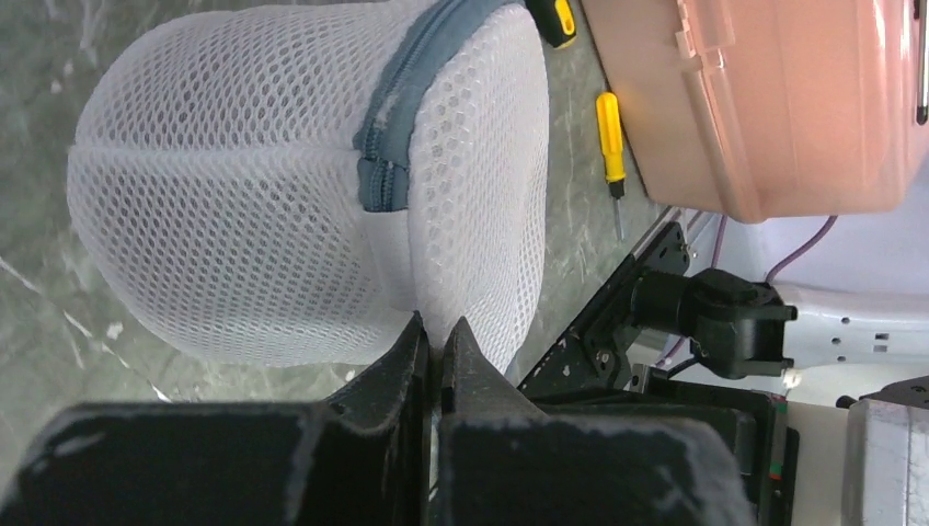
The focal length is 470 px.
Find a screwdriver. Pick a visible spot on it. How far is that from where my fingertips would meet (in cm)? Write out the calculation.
Where the fingertips would meet: at (443, 321), depth ≈ 14.9 cm
Screwdriver: at (608, 104), depth ≈ 43.8 cm
Ahead = object depth - fingertip depth = 43.8 - 14.9 = 28.9 cm
Right of the fingertips ≈ 14.1 cm
Down from the fingertips ≈ -16.7 cm
Straight-line distance = sqrt(ahead^2 + right^2 + down^2) = sqrt(28.9^2 + 14.1^2 + (-16.7)^2) = 36.2 cm
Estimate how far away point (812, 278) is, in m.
0.65
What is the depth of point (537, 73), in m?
0.16
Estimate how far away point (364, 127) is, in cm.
11.2
